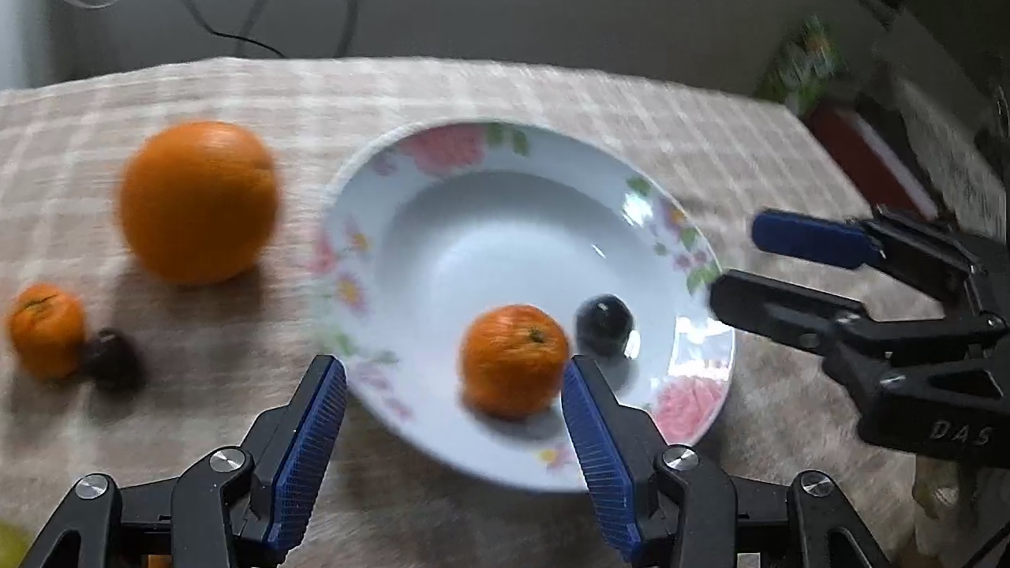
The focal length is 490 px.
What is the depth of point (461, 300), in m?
0.20
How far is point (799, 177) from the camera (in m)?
0.35
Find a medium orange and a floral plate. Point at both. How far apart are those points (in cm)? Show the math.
Medium orange: pixel (513, 355), depth ≈ 14.9 cm
Floral plate: pixel (461, 219), depth ≈ 22.4 cm
Difference across the image ≈ 4.8 cm
Depth difference = 22.4 - 14.9 = 7.5 cm
Total distance = √(difference across the image² + depth difference²) = √(4.8² + 7.5²) = 8.9 cm
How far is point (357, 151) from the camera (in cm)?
25.5
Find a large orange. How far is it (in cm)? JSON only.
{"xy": [197, 212], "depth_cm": 15.2}
